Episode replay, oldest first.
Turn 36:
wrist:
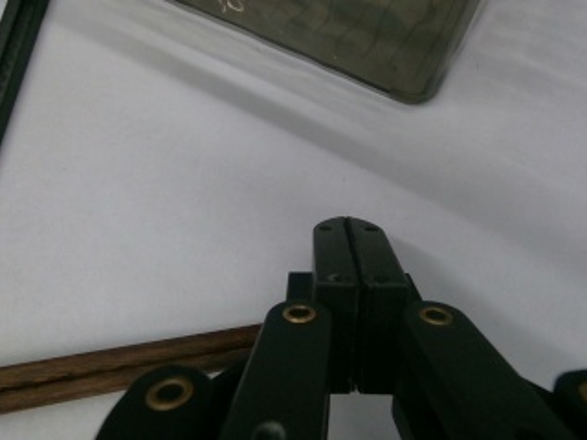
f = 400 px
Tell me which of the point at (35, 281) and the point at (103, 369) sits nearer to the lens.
the point at (103, 369)
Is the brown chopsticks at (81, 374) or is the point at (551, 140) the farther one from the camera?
the point at (551, 140)
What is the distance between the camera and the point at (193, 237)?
12.0cm
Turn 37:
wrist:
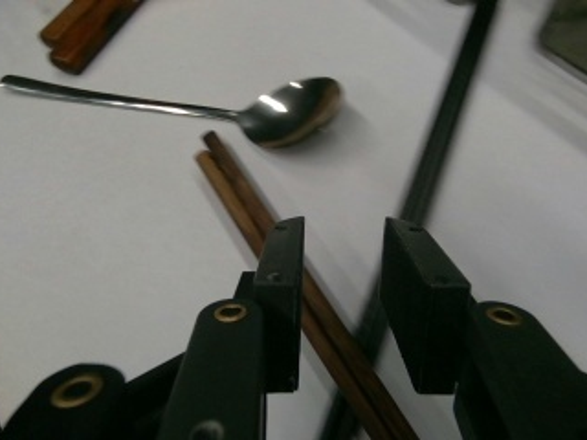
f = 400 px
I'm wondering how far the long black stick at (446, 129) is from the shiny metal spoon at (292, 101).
6.5cm
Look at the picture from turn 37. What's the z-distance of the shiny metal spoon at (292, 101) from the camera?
16.4cm
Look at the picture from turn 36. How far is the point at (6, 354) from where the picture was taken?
10.6cm
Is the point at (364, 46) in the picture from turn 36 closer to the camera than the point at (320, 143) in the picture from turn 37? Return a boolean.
true
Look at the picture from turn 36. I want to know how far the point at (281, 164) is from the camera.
13.2cm
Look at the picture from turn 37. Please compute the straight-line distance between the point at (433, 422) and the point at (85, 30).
24.2cm
